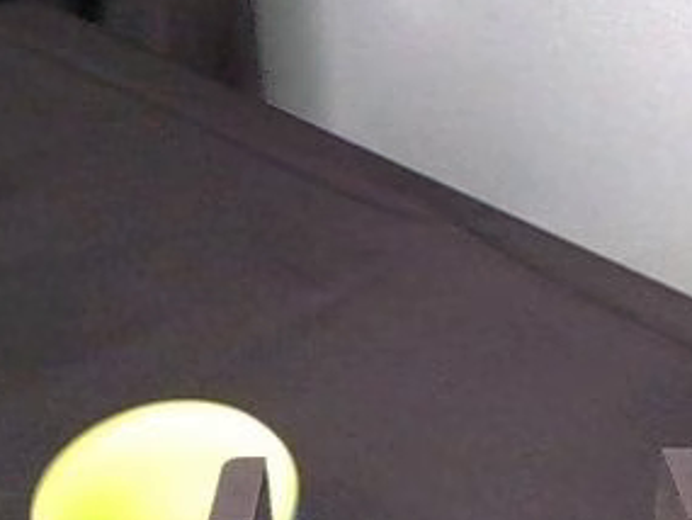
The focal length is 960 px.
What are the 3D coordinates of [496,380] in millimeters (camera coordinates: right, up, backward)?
(68, -53, -431)

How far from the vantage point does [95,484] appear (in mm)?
266

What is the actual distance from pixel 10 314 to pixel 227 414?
10.31 inches

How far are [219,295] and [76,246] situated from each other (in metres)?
0.100

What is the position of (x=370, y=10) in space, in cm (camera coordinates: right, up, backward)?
(2.5, 25.7, -97.1)

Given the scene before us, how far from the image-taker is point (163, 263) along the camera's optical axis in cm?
52.4

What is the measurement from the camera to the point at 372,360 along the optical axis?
0.448 m

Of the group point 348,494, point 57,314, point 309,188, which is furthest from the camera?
point 309,188

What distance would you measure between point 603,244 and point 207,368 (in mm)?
502

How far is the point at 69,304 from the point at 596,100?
1.581 ft

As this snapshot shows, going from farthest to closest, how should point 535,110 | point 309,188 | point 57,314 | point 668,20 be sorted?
point 535,110, point 668,20, point 309,188, point 57,314

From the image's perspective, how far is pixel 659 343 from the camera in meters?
0.444

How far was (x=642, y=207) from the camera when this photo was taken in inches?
31.45

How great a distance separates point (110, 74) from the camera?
2.448ft

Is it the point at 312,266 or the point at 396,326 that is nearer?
the point at 396,326

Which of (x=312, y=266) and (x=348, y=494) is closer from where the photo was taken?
(x=348, y=494)

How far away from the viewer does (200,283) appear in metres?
0.507

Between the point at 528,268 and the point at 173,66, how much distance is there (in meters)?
0.378

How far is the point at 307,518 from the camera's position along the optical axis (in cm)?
37.4

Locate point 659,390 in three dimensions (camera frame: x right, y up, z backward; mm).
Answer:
(138, -57, -418)

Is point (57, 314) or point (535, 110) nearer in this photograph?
point (57, 314)

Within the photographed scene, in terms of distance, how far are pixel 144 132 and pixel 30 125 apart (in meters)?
0.085

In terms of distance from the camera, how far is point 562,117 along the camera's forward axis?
0.827m
